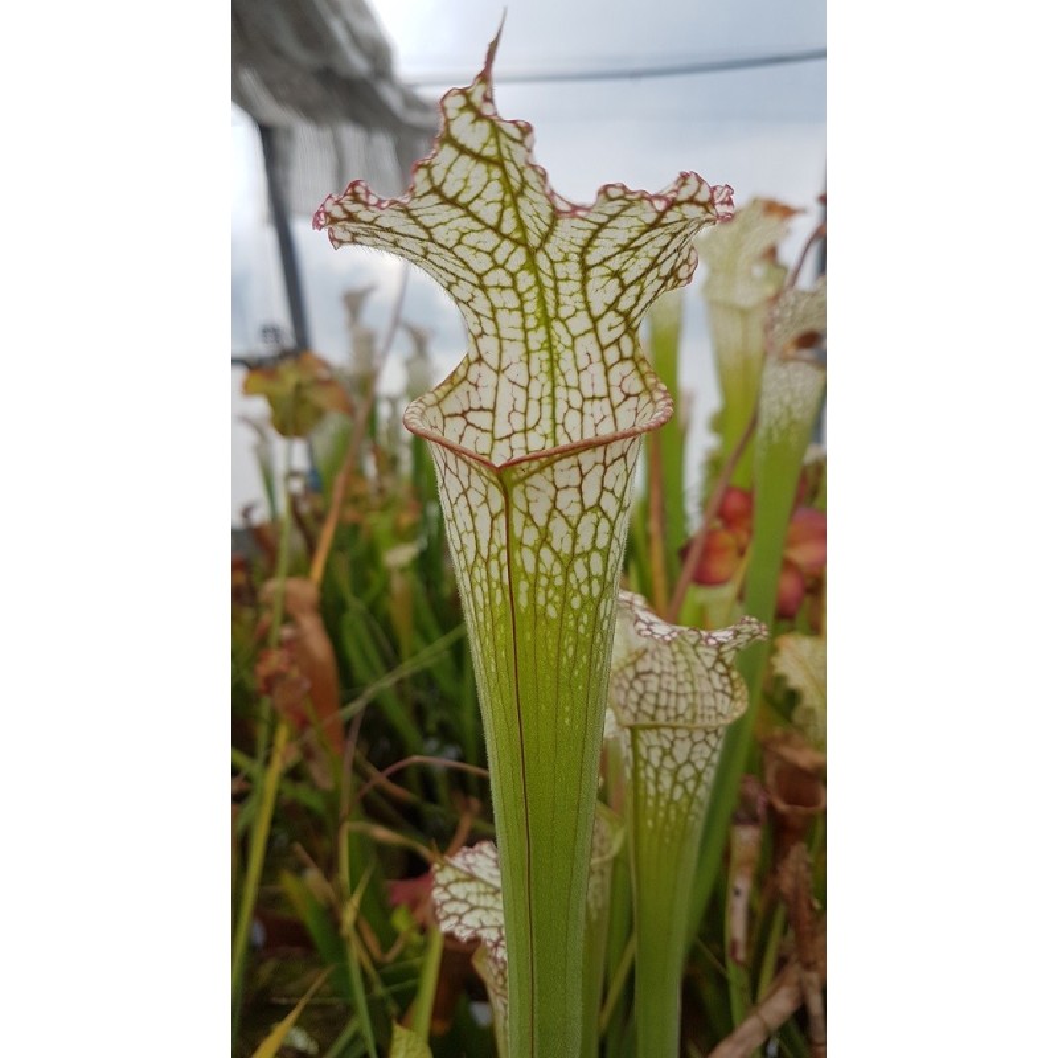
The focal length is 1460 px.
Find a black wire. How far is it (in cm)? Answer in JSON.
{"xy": [639, 72], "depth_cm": 441.5}
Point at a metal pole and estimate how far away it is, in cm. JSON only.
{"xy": [283, 237], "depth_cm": 457.5}
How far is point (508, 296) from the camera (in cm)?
338.4
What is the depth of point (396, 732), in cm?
464.1
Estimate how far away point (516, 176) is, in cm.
324.5
